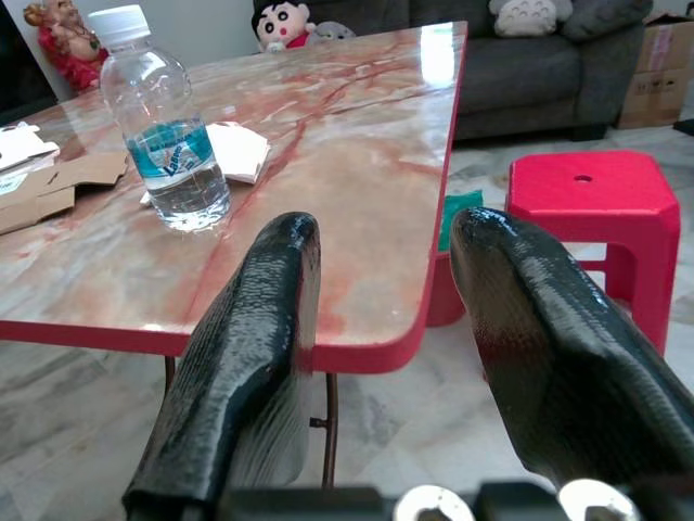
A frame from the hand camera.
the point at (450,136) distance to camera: 37.3 centimetres
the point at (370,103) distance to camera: 48.4 centimetres
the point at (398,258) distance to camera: 24.0 centimetres
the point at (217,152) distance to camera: 36.1 centimetres
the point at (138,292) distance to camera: 25.8 centimetres
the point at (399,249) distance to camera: 24.7 centimetres
